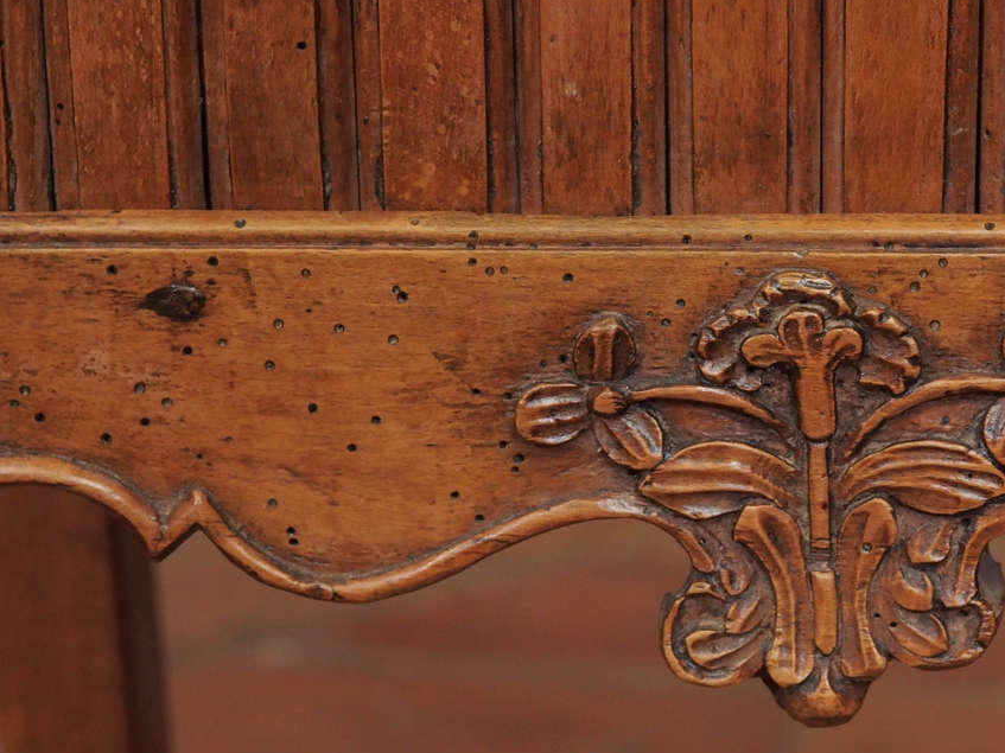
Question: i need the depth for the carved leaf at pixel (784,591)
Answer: 54.2 cm.

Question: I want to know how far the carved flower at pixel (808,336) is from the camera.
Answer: 52.8 cm.

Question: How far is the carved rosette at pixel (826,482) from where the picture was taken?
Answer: 53.7 cm.

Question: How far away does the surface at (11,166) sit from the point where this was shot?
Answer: 53.5 cm.

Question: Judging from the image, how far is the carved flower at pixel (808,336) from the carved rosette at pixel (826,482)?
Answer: 2.8 cm.

